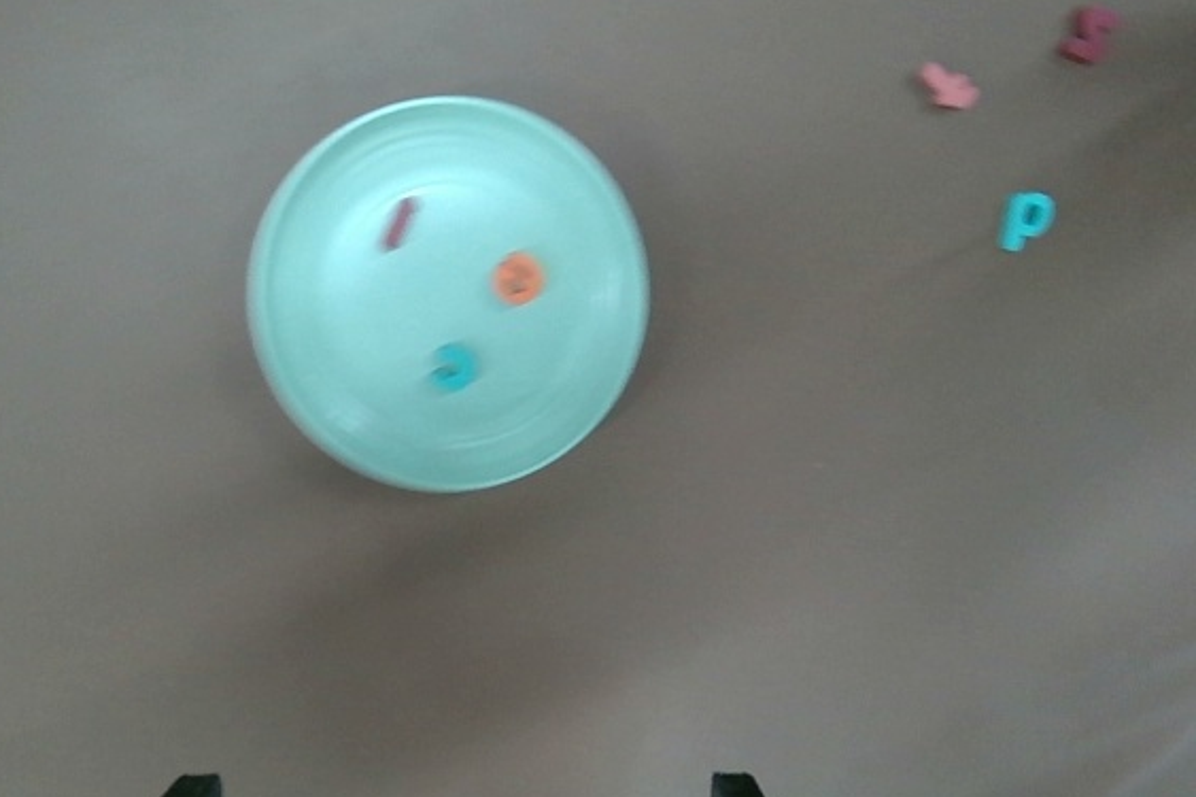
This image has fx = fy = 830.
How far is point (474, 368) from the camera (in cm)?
44.6
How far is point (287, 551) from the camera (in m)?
0.474
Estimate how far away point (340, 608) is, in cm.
49.2
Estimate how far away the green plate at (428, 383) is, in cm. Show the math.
True span: about 20.0 cm
Edge pixels: (249, 294), (646, 294)
Apparent span = 646 - 249 = 397 px
Depth = focal length * true span / apparent span = 830 * 20.0 / 397 = 41.8 cm
